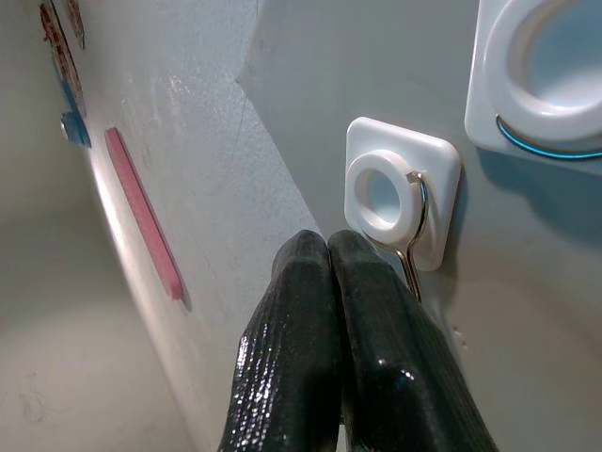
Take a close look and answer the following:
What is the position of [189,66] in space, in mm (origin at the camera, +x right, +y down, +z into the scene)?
(-79, -113, 272)

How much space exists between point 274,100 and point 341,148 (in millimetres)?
56

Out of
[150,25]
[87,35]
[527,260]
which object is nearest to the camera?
[527,260]

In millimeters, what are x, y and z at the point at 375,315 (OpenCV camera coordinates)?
(12, 15, 62)

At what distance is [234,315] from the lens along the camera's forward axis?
37.7cm

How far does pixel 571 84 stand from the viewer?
7.3 centimetres

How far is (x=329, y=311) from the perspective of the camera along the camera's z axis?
6.4 centimetres

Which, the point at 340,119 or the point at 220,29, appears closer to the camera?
the point at 340,119

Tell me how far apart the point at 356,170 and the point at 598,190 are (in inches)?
2.69

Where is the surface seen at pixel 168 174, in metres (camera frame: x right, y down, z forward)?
(-0.147, -0.055, 0.426)

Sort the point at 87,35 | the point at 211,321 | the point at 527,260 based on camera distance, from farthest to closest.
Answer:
the point at 87,35 > the point at 211,321 > the point at 527,260

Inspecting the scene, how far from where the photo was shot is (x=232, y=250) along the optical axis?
31.9 cm

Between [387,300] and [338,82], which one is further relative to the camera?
[338,82]

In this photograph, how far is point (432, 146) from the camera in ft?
0.352

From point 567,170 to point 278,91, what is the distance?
0.129 metres

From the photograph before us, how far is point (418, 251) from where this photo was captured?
12.3 centimetres

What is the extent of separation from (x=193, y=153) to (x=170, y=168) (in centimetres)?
9.2

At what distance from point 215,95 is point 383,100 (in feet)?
0.512

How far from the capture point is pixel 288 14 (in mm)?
155

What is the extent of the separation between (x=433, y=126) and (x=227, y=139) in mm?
172

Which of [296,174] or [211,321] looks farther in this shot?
[211,321]

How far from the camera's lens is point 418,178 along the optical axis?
0.370 feet

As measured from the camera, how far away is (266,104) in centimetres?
19.5
